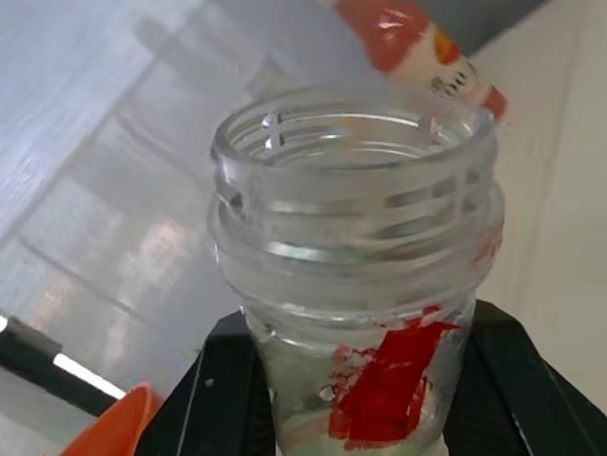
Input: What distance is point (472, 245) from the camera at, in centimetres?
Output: 6.7
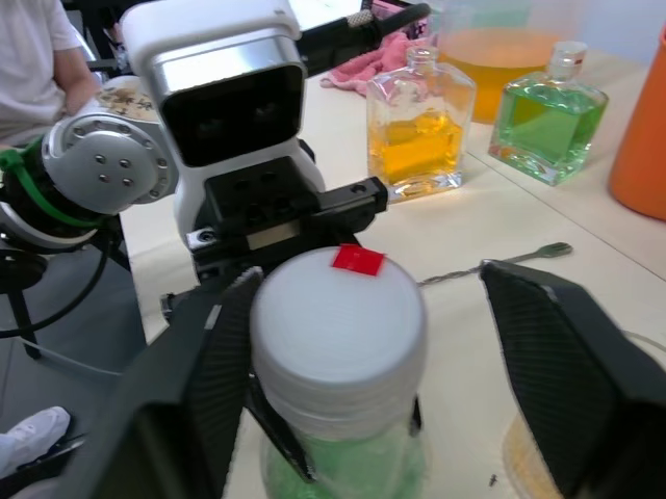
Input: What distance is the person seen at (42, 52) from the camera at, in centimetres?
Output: 91.3
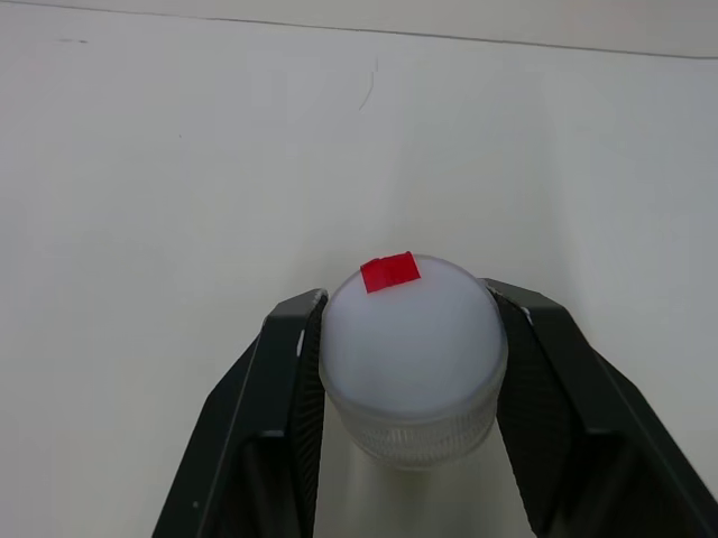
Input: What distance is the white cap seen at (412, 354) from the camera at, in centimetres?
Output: 7.5
